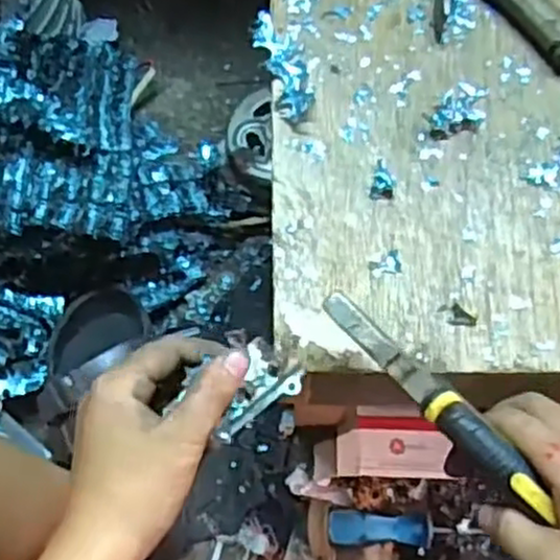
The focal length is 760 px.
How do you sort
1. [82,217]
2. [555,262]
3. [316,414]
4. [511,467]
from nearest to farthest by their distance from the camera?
[511,467]
[555,262]
[82,217]
[316,414]

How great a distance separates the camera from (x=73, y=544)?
329 mm

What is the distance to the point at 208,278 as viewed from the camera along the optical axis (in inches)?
30.74

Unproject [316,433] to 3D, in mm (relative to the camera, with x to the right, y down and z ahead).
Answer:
(33, 146, 726)

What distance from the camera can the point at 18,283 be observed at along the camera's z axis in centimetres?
67.7

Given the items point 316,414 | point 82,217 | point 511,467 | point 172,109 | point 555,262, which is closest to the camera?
point 511,467

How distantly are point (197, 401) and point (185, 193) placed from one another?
37.0 cm

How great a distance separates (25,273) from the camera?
26.86 inches

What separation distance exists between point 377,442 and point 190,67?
466mm

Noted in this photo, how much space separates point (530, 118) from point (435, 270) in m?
0.116

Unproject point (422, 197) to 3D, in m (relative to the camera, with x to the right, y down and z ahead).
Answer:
(0.083, -0.048, 0.457)

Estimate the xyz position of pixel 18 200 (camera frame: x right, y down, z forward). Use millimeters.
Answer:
(-210, -64, 601)

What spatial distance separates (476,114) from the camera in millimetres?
468

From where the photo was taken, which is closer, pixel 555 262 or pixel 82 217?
pixel 555 262

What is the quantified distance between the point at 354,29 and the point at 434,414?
25.9 centimetres

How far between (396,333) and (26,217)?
329 mm

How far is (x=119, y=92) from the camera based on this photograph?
69.8cm

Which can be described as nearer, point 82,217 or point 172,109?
point 82,217

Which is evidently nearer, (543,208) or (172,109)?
(543,208)

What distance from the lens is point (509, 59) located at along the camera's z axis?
0.489m

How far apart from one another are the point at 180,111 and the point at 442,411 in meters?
0.583

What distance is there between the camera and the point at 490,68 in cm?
48.7

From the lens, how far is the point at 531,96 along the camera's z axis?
48.1cm
